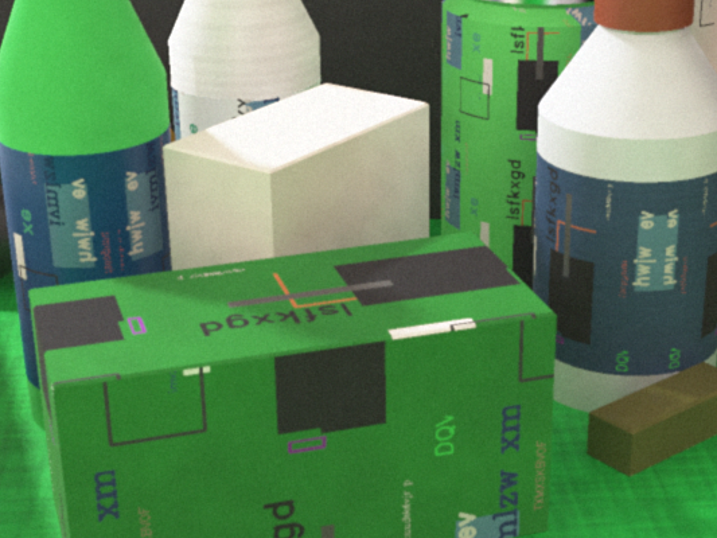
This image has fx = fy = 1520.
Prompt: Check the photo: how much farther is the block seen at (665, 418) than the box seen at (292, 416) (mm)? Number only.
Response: 66

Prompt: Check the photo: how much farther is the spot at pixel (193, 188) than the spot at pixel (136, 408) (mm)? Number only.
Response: 76

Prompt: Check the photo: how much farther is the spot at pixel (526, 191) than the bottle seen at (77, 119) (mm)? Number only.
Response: 104

